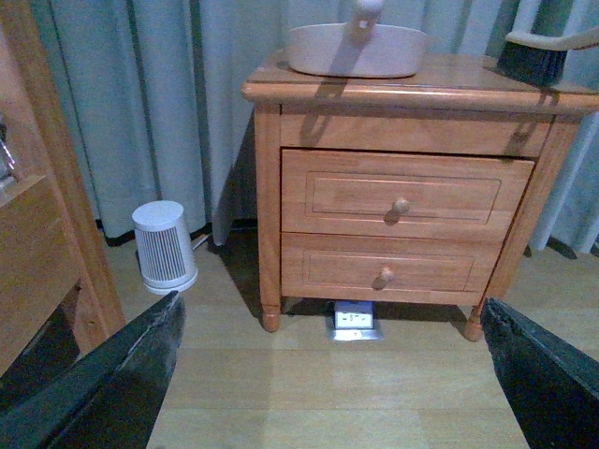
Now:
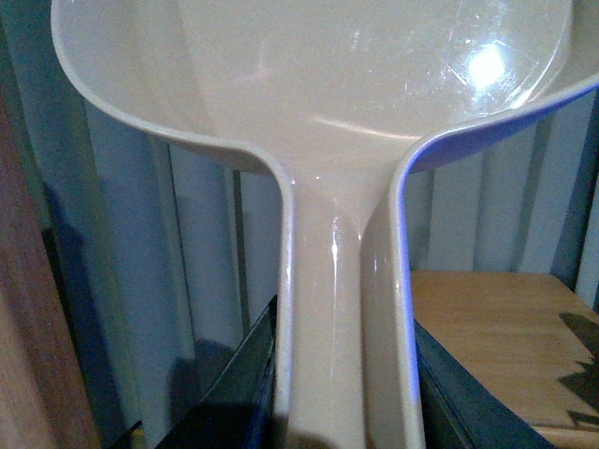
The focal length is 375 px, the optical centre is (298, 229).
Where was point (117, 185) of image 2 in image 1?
out of view
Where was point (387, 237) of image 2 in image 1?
moved
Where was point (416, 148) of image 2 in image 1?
moved
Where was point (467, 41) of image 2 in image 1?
out of view
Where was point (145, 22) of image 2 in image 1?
out of view
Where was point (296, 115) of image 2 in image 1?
out of view
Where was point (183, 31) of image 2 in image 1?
out of view
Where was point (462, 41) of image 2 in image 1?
out of view
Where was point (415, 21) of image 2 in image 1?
out of view
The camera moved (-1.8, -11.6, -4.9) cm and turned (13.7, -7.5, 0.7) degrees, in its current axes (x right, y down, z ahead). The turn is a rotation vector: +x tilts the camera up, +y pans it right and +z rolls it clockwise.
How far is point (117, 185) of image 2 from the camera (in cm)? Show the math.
Same point in image 1: out of view, so can't triangulate
Depth ≈ 71.8 cm
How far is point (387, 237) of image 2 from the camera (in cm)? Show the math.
Same point in image 1: it moved, so can't triangulate
Depth ≈ 8.2 cm
